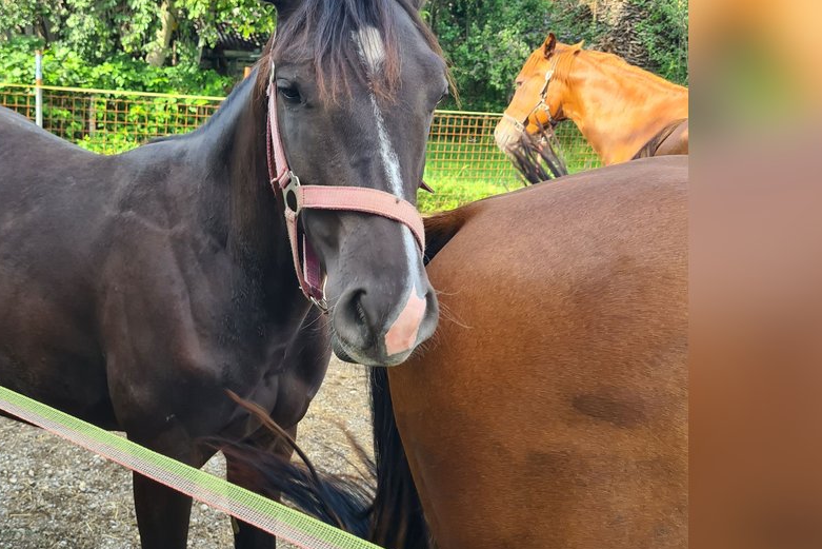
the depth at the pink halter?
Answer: ~1.2 m.
